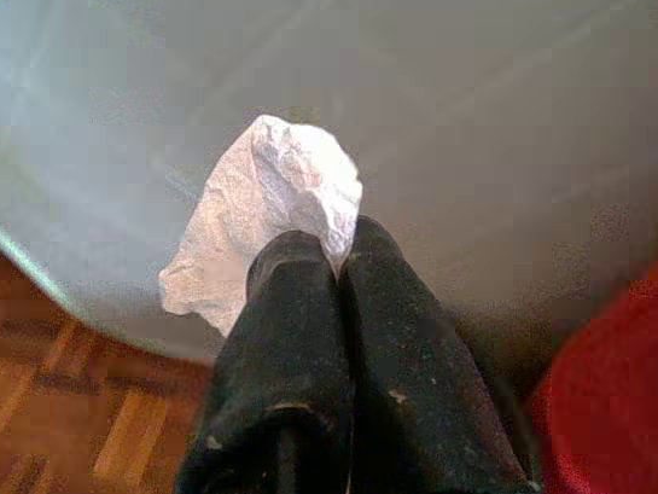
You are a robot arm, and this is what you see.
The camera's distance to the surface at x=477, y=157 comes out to 320 mm.
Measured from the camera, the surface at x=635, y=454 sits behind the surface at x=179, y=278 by 166 mm.
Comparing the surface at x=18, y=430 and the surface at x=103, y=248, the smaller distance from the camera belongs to the surface at x=103, y=248.
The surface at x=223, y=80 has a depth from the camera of 311 mm.
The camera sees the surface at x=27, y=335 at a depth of 874 mm.
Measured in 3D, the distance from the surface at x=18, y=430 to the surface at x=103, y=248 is 456 mm.
